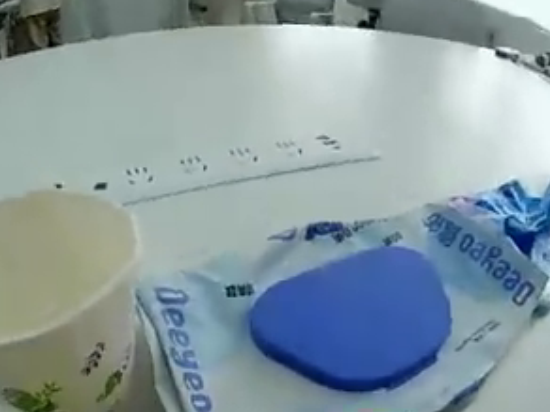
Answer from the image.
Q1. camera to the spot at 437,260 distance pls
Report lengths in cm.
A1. around 22.4cm

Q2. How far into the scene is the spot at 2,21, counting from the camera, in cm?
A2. around 202.1cm

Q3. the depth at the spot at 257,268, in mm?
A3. around 199mm

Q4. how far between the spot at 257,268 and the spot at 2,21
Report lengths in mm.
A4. around 2873mm

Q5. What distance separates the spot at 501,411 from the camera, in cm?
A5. around 15.5cm

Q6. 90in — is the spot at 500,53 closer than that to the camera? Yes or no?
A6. yes

